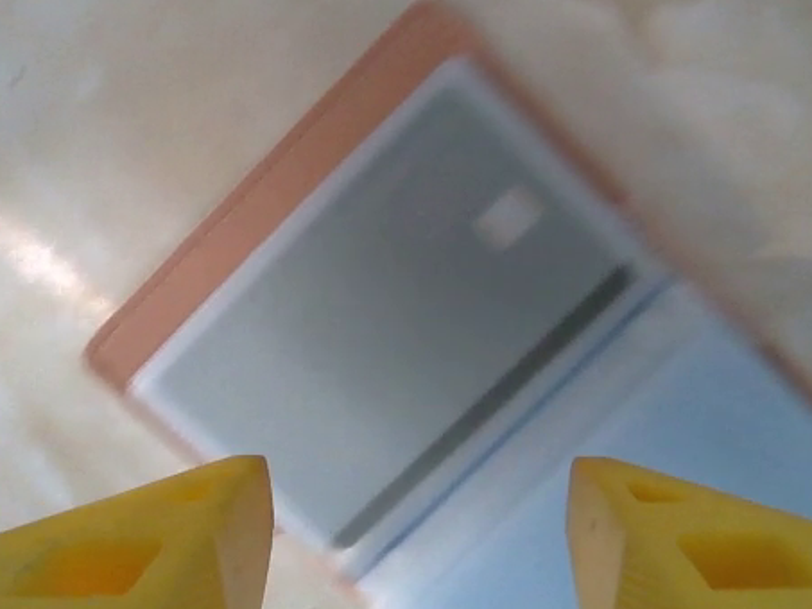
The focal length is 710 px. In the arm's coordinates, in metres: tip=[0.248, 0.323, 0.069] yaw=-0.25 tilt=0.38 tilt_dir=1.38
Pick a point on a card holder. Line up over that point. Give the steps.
Card holder: pixel (474, 326)
Where the gripper would land: (426, 383)
Gap right in the image ≈ 0.009 m
Gap up in the image ≈ 0.012 m
Image right, in the arm's axes = (cos(yaw), sin(yaw)) = (cos(-0.25), sin(-0.25)) = (0.969, -0.247)
Image up, in the arm's axes = (-sin(yaw), cos(yaw)) = (0.247, 0.969)
Move = gap right * image right + gap up * image up = 0.009 * (0.969, -0.247) + 0.012 * (0.247, 0.969) = (0.012, 0.009) m
Goal = tip + move = (0.248, 0.323) + (0.012, 0.009) = (0.260, 0.332) m
Length of the move = sqrt(0.012^2 + 0.009^2) = 0.015 m
Lined up already (within 0.02 m)? 0.015 < 0.02, so yes
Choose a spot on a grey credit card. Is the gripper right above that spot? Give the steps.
Grey credit card: pixel (418, 308)
Where the gripper would land: (426, 383)
Gap right in the image ≈ -0.001 m
Gap up in the image ≈ 0.015 m
Image right, in the arm's axes = (cos(yaw), sin(yaw)) = (cos(-0.25), sin(-0.25)) = (0.969, -0.247)
Image up, in the arm's axes = (-sin(yaw), cos(yaw)) = (0.247, 0.969)
Move = gap right * image right + gap up * image up = -0.001 * (0.969, -0.247) + 0.015 * (0.247, 0.969) = (0.003, 0.015) m
Goal = tip + move = (0.248, 0.323) + (0.003, 0.015) = (0.251, 0.338) m
Length of the move = sqrt(0.003^2 + 0.015^2) = 0.015 m
Lined up (within 0.02 m)? 0.015 < 0.02, so yes
